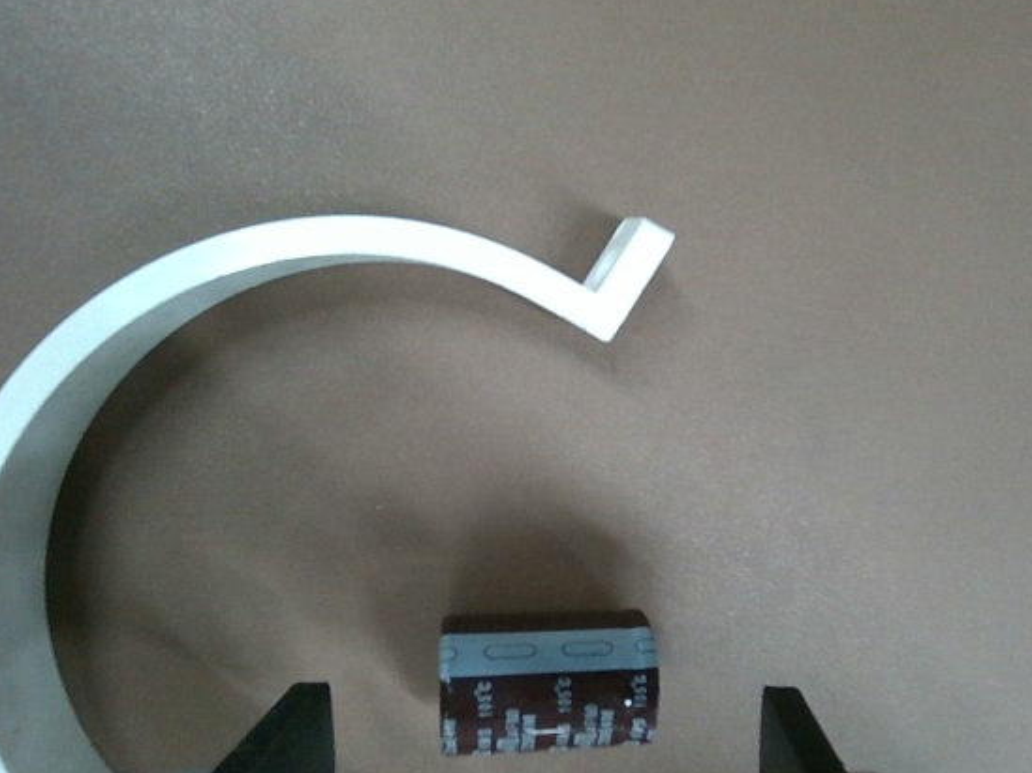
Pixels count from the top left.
- Is the breadth of the small dark cylindrical capacitor at pixel column 546, row 683 smaller than 1 cm? (yes/no)
- No.
- What's the end-to-end length of the small dark cylindrical capacitor at pixel column 546, row 683? No need to be exact.
- 4 cm.
- What distance separates the small dark cylindrical capacitor at pixel column 546, row 683 from the camera? No need to be exact.
- 14 cm.
